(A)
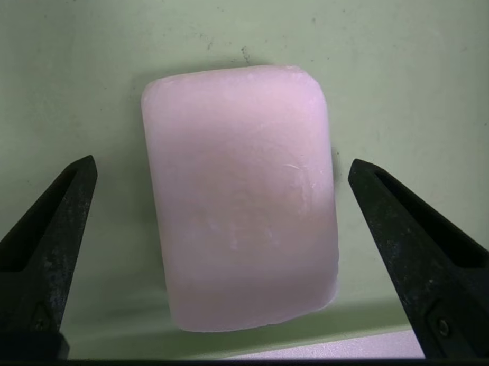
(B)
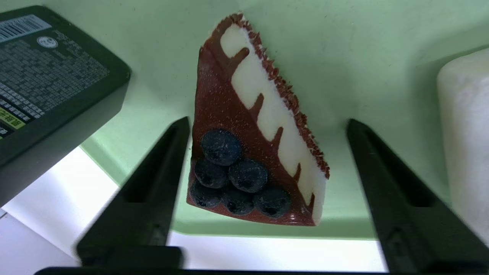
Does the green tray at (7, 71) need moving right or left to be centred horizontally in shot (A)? Right.
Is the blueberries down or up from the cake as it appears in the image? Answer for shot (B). Down.
